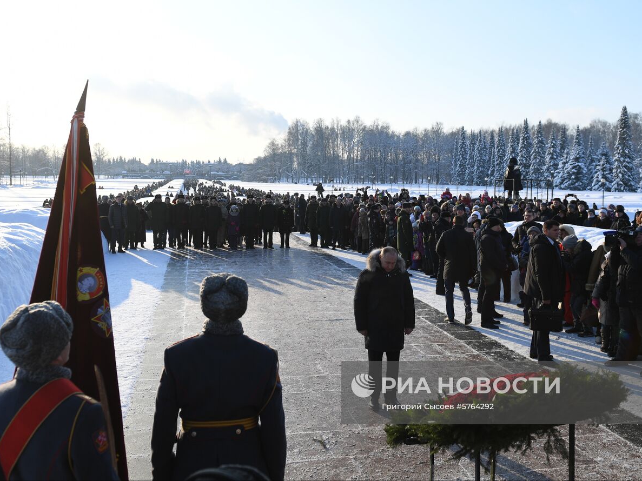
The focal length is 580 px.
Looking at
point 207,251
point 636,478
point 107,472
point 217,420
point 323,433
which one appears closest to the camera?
point 107,472

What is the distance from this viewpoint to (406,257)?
14.9m

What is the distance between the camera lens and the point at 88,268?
322cm

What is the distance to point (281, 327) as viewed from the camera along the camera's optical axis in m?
9.18

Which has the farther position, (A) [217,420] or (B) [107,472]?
(A) [217,420]

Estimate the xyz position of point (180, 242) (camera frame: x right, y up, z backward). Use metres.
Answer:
(-4.83, -0.08, -20.07)

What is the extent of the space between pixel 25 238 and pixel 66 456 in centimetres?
1171

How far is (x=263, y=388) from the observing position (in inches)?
108

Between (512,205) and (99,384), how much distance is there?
20418 mm

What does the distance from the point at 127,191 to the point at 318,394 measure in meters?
57.4

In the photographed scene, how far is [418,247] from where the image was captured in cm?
1494

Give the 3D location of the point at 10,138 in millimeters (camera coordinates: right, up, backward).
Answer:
(-40938, 13433, -77744)

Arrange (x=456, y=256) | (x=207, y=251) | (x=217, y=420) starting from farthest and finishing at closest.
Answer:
1. (x=207, y=251)
2. (x=456, y=256)
3. (x=217, y=420)

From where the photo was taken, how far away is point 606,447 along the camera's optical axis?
4.75 meters

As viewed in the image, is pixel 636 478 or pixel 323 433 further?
pixel 323 433

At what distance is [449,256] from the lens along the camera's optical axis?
9245 mm

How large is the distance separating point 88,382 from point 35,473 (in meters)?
1.09

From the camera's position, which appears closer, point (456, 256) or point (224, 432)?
point (224, 432)

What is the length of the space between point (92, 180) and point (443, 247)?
6.83m

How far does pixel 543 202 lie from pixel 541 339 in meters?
13.2

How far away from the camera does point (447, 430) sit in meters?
3.56

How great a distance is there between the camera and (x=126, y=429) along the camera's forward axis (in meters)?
5.35

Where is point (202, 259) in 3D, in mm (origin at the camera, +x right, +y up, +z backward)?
(-3474, -549, -17133)
